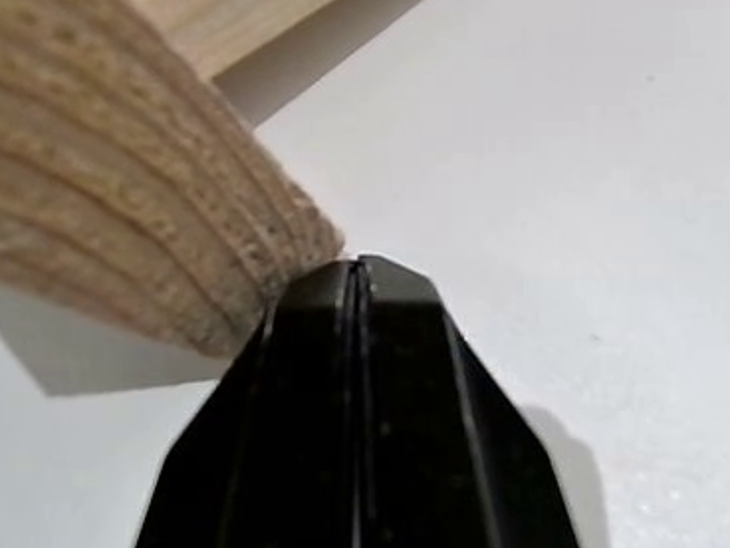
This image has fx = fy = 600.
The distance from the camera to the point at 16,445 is 10.3 cm.
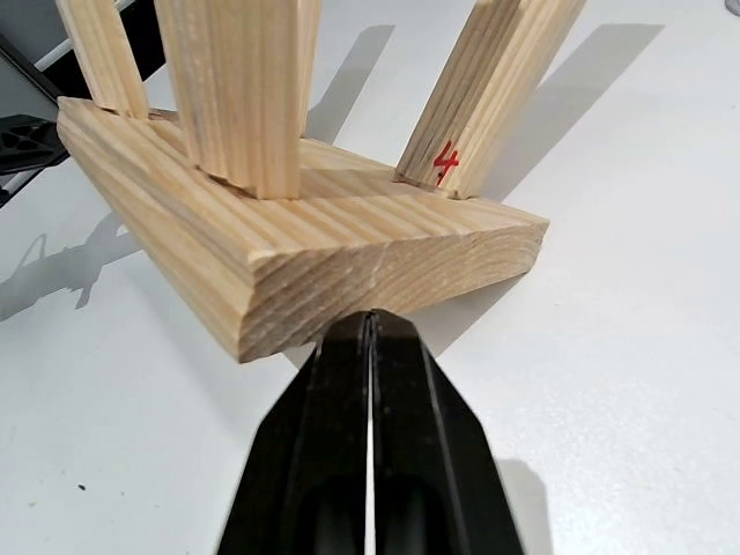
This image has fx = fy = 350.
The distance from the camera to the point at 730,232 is 14.3 cm.
